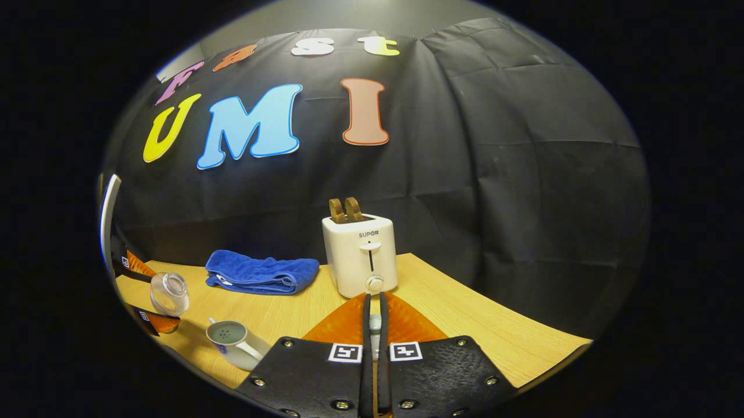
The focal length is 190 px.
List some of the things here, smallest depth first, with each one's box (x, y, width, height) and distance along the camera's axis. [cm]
1. white toaster: [321, 214, 77, 84], 32.0 cm
2. blue towel: [205, 250, 114, 45], 37.6 cm
3. blue letter M: [197, 84, 105, 86], 43.5 cm

